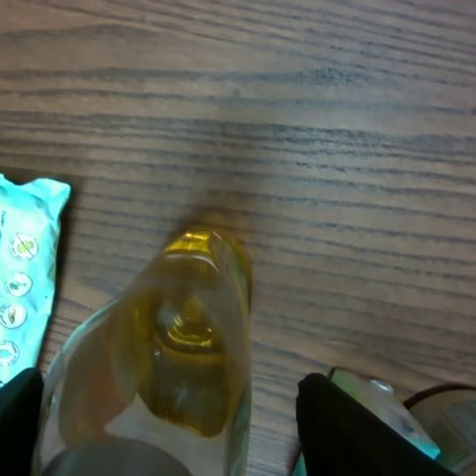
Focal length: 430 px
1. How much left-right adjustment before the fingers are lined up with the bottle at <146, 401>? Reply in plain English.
The lateral offset of the bottle at <146, 401> from the gripper fingertips is 0.6 cm left.
